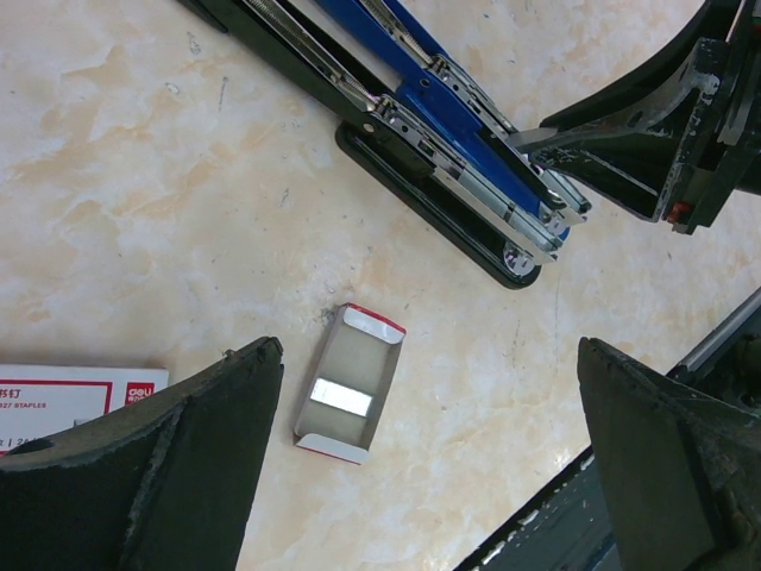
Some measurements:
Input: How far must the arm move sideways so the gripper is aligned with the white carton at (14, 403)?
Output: Approximately 14.9 cm left.
